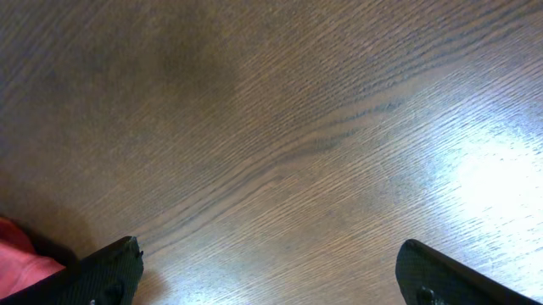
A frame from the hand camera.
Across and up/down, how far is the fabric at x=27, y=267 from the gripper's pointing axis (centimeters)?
left: 22 cm, then down: 13 cm

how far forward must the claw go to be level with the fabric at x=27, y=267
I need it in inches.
4 in

